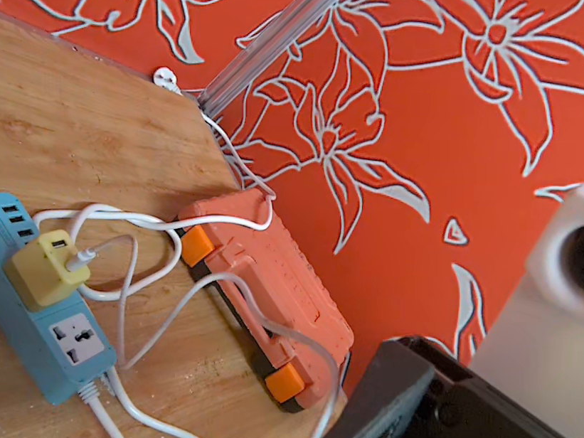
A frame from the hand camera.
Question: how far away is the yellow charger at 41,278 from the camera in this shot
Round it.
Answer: ~0.34 m

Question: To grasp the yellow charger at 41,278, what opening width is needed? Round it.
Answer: ~0.05 m

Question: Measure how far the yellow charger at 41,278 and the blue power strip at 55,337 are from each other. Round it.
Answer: ~0.05 m

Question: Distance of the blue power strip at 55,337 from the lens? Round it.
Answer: ~0.36 m

